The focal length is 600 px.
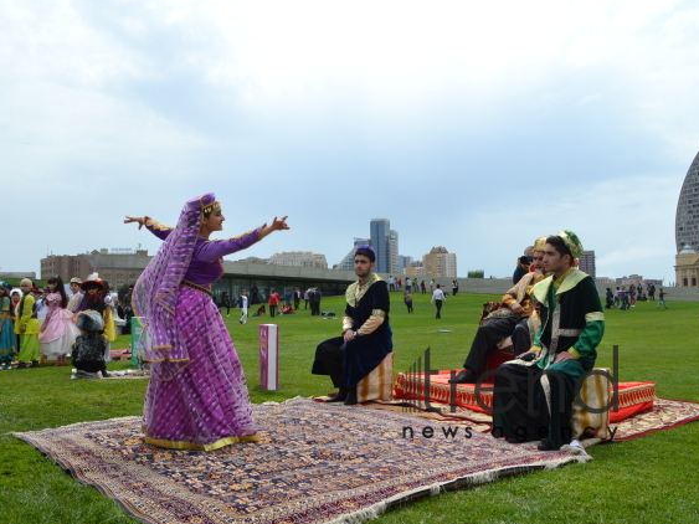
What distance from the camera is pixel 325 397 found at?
24.6 ft

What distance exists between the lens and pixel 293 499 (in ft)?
11.8

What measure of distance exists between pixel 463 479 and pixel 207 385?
2.25 metres

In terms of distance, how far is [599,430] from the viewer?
5420 mm

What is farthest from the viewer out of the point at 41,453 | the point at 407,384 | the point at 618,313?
the point at 618,313

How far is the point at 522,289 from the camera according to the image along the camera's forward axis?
26.1 ft

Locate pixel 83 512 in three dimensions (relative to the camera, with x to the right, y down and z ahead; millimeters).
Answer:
(-1525, 1436, 3449)

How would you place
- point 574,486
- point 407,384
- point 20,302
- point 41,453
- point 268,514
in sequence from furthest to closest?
point 20,302 → point 407,384 → point 41,453 → point 574,486 → point 268,514

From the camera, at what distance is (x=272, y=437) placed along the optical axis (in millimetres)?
5313

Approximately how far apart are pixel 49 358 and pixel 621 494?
11.7 m

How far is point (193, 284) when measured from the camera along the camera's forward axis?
17.4 ft

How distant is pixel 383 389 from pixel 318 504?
387 cm

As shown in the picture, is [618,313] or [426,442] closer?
[426,442]

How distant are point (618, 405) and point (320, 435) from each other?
319cm

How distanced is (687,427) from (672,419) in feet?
1.19

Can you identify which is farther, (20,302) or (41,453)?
(20,302)

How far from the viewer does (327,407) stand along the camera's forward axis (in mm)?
6906

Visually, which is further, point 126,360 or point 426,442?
point 126,360

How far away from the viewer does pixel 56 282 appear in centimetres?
1200

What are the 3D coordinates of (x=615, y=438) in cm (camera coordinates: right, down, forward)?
(238, 158, 545)

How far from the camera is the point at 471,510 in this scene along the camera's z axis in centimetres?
355

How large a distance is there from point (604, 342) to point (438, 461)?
41.7ft

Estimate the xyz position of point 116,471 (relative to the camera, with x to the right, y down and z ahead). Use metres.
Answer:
(-1.65, 1.47, 4.24)
